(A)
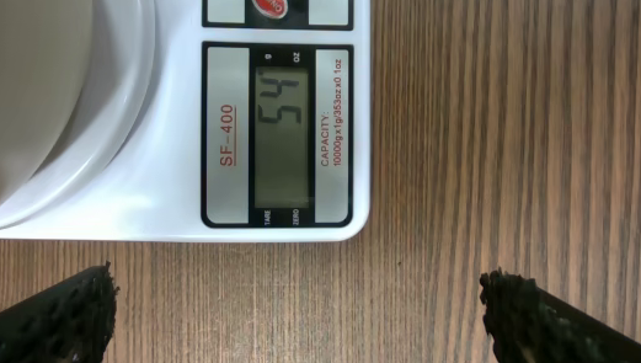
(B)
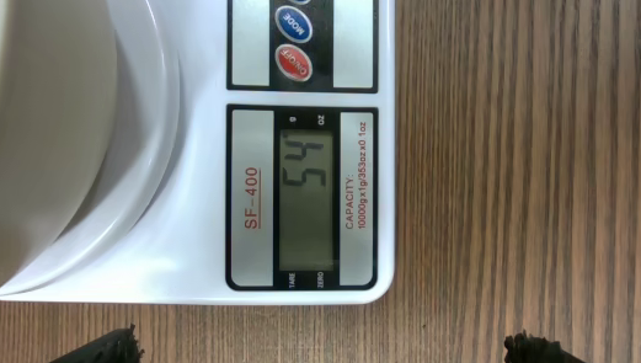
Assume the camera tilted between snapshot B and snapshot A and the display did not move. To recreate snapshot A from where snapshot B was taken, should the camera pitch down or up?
down
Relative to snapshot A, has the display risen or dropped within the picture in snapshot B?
dropped
